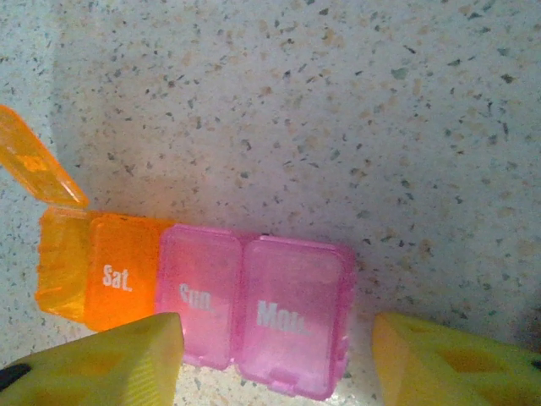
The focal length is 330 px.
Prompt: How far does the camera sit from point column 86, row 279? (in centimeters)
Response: Its depth is about 11.9 cm.

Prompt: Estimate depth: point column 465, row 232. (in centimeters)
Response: I'd say 9.0 cm.

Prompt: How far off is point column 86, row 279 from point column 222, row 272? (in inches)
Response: Roughly 2.3 in in a straight line.

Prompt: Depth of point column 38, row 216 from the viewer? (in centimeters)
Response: Roughly 15.5 cm from the viewpoint.

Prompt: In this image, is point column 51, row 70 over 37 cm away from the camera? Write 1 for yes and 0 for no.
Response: 0

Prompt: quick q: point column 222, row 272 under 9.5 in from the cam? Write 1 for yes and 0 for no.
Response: 1

